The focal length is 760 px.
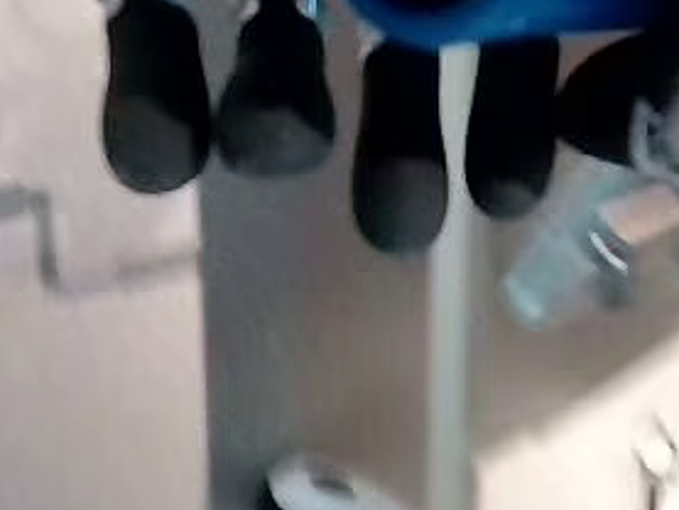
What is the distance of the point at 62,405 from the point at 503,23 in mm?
544

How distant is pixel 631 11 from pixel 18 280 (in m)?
0.513

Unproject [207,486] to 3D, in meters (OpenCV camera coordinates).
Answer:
(-0.111, 0.195, 0.657)

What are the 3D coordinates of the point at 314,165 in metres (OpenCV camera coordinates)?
(-0.004, -0.014, 0.119)

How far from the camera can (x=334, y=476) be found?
0.680 meters

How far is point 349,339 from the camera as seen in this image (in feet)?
2.422

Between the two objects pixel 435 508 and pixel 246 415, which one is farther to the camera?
pixel 246 415

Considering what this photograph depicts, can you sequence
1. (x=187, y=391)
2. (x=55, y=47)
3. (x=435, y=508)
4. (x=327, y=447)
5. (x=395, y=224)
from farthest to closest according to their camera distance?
(x=327, y=447) > (x=187, y=391) > (x=435, y=508) > (x=55, y=47) > (x=395, y=224)

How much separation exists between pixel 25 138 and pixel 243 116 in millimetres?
451

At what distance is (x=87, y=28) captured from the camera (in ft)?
1.744

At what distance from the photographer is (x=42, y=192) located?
0.529m

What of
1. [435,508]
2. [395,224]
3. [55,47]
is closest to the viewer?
[395,224]

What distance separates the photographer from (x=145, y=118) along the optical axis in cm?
10.1

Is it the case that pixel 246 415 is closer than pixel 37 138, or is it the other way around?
pixel 37 138

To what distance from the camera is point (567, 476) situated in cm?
105.5

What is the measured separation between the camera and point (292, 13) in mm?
122

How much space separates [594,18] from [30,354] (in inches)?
20.76

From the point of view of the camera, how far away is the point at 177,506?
0.641 meters

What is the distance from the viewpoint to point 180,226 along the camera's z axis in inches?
23.76

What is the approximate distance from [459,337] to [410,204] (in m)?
0.436

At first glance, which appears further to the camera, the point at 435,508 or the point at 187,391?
the point at 187,391

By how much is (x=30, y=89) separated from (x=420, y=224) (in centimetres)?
46.6

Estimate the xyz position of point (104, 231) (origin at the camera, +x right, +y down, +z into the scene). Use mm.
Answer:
(-169, -18, 562)
